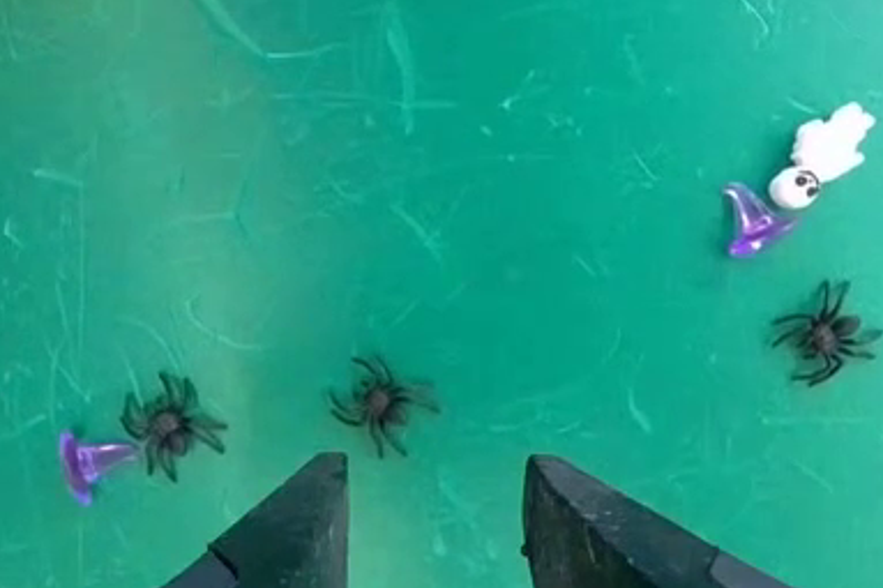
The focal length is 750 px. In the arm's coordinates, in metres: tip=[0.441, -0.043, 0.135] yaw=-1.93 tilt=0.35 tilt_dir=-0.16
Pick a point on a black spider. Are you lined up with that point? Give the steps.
Black spider: pixel (376, 402)
Going straight down, the gripper lands at: (445, 424)
Offset right in the picture ≈ -0.022 m
Offset up in the picture ≈ 0.008 m
Picture right, in the arm's axes = (cos(yaw), sin(yaw)) = (cos(-1.93), sin(-1.93)) = (-0.352, -0.936)
Picture up, in the arm's axes = (-sin(yaw), cos(yaw)) = (0.936, -0.352)
Move = offset right · picture right + offset up · picture up = -0.022 · (-0.352, -0.936) + 0.008 · (0.936, -0.352) = (0.015, 0.018) m
New position = tip + move = (0.441, -0.043) + (0.015, 0.018) = (0.456, -0.025) m
Distance to move = √(0.015² + 0.018²) = 0.023 m
Lined up (within 0.02 m)? 0.023 ≥ 0.02, so no
